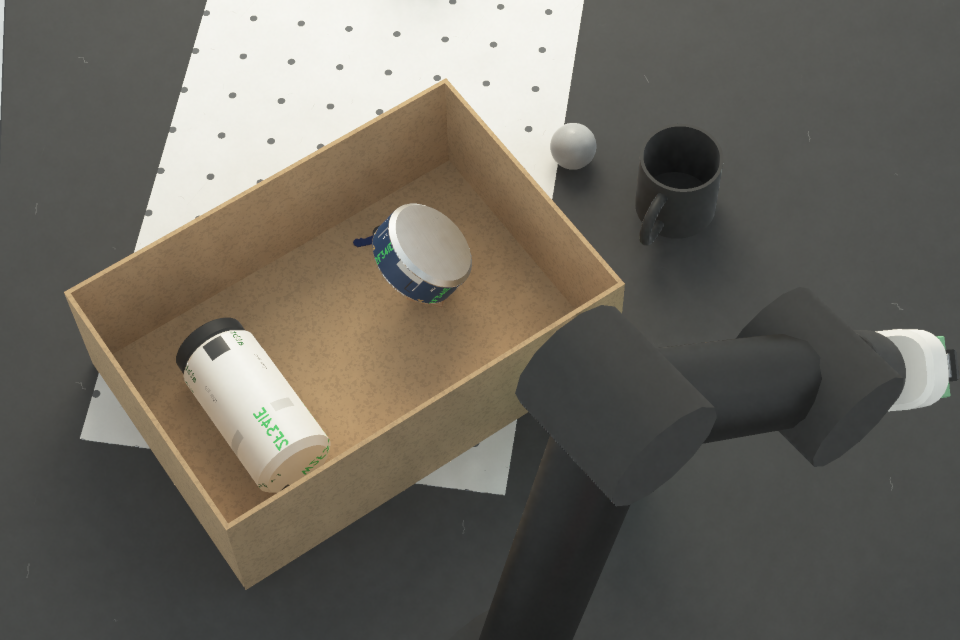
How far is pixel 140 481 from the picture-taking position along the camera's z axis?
1.567m

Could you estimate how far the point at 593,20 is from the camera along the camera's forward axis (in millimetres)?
1811

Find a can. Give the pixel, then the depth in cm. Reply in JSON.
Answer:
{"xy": [421, 253], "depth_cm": 156.4}

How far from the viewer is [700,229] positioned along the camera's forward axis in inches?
66.17

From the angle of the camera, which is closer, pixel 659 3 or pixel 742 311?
pixel 742 311

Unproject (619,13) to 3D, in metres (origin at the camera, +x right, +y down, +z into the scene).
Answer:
(0.137, -0.300, 1.815)

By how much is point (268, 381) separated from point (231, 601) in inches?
7.18

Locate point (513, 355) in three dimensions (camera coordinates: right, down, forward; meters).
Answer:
(0.027, 0.029, 1.490)

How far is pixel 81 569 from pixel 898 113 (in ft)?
2.808

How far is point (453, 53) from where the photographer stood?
1792mm

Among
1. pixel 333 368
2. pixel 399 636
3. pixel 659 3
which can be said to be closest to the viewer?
pixel 399 636

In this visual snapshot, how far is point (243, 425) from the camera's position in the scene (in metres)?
1.517

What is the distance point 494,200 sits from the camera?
1.674 meters

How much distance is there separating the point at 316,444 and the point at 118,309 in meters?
0.217

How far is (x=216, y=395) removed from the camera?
60.44 inches

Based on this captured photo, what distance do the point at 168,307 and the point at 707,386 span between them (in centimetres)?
68.6

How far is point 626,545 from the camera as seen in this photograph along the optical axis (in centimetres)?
153.1

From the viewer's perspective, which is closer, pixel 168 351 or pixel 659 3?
pixel 168 351

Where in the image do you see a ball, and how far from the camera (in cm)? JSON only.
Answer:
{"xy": [573, 146], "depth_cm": 168.7}
